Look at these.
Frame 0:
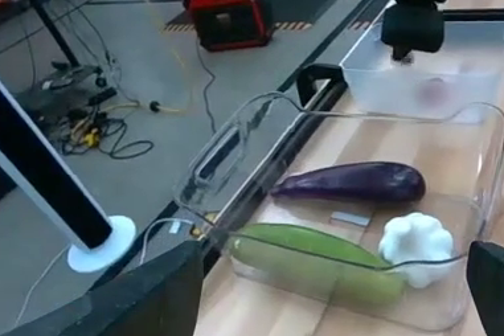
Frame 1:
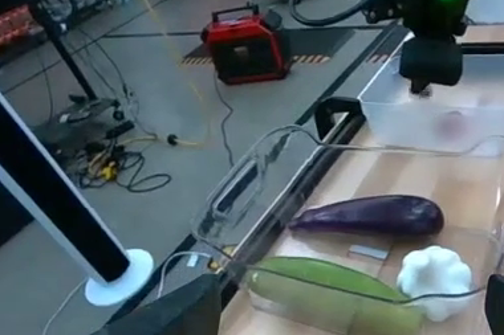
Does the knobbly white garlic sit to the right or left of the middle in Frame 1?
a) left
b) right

b)

